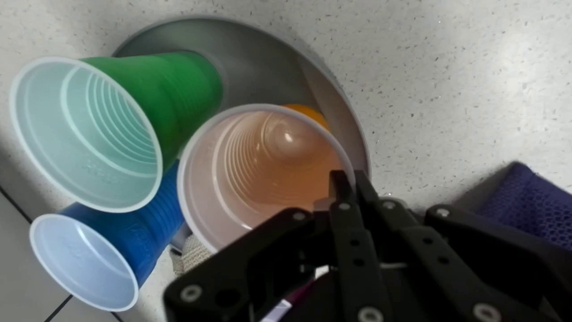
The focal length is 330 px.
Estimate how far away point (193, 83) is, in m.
0.229
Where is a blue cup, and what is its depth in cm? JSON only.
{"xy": [108, 260], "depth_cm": 28.3}
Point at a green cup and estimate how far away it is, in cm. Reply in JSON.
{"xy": [110, 112], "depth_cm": 23.4}
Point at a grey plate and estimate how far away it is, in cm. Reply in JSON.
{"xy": [271, 74], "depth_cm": 25.6}
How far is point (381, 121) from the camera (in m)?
0.257
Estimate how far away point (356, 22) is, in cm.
22.8
